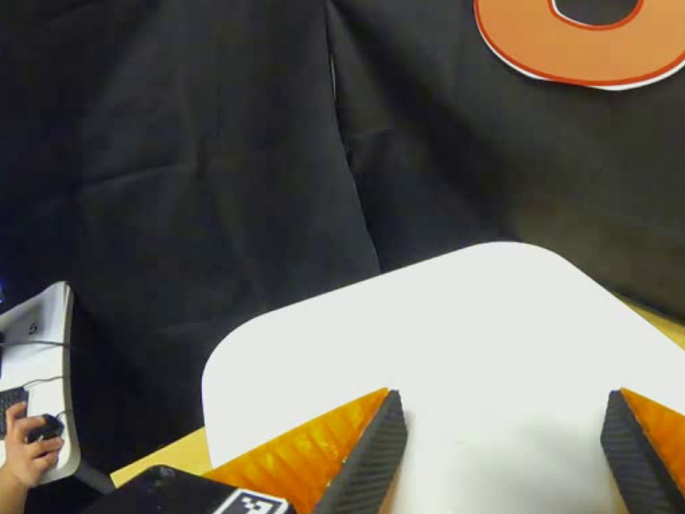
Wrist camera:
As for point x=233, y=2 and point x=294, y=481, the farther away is point x=233, y=2.
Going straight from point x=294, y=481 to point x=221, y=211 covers 678mm.
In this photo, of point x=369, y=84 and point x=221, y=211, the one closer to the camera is point x=369, y=84.
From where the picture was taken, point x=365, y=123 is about 649mm away.
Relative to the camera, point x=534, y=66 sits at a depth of 356mm.
